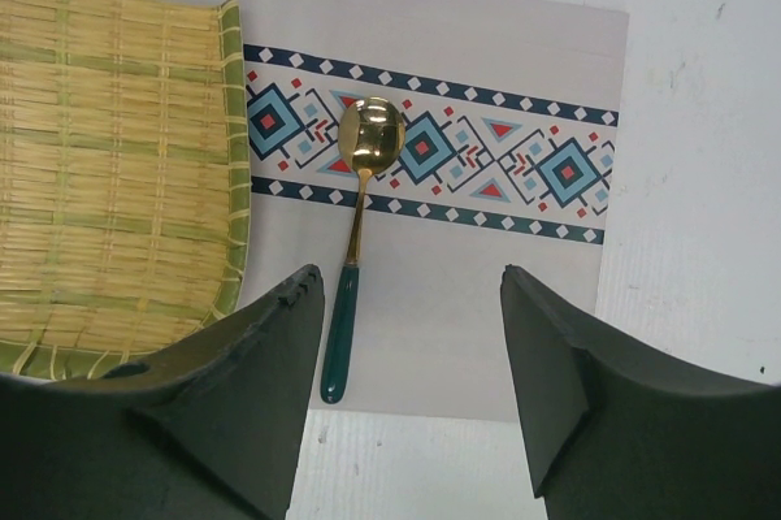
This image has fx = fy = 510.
| the spoon at [371, 131] sideways distance from gripper | 2.6 centimeters left |
| remaining stroke from the fingertips to the dark green handle at [339, 343] | 5.5 centimeters |
| the woven tray at [125, 196] sideways distance from gripper | 16.8 centimeters left |
| the dark green handle at [339, 343] lateral side vs the fingertips | left |
| depth at the spoon at [371, 131] | 29.3 centimeters |
